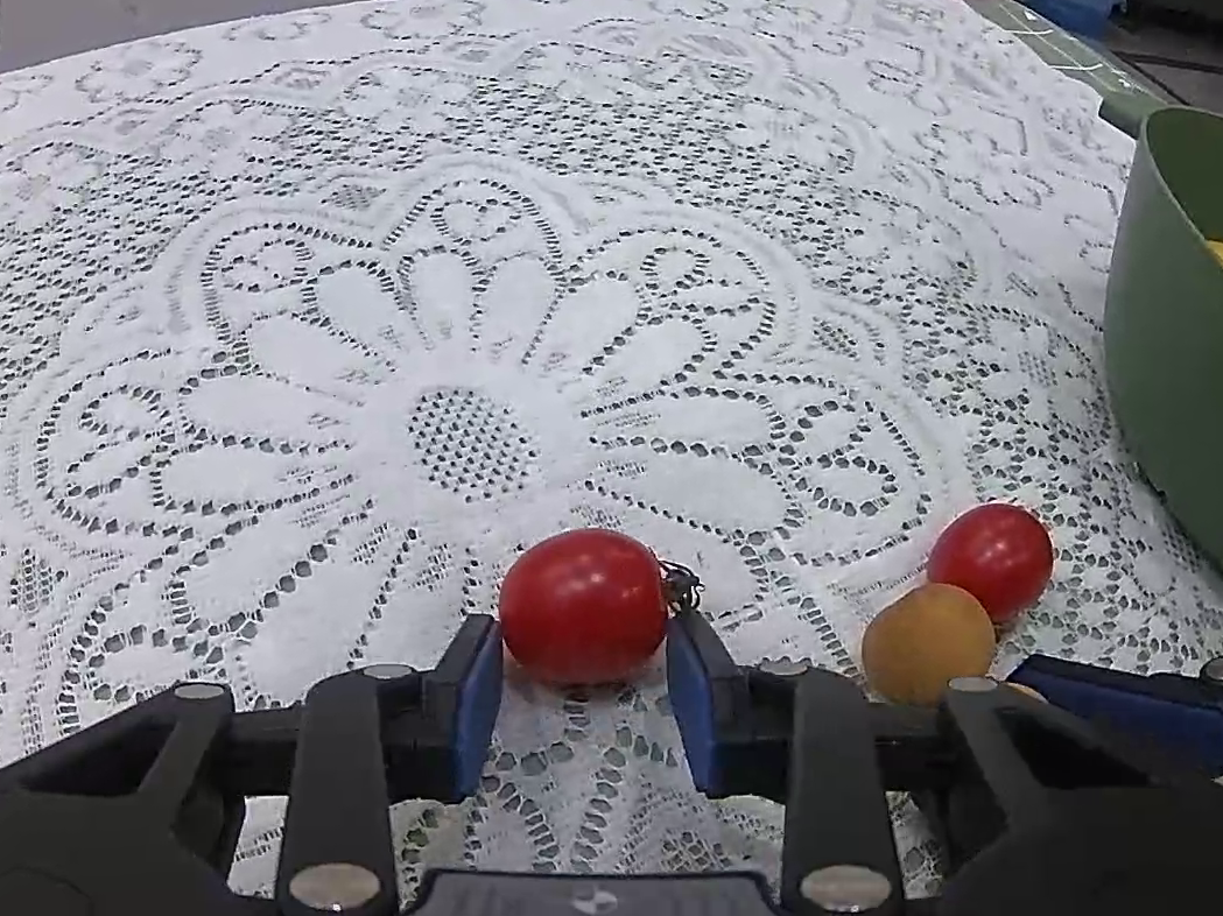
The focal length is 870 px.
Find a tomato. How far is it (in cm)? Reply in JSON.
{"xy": [584, 606], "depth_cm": 14.7}
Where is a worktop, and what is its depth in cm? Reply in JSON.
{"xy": [124, 349], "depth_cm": 21.7}
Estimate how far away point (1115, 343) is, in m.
0.22
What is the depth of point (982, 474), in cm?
22.2
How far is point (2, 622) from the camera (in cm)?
15.7
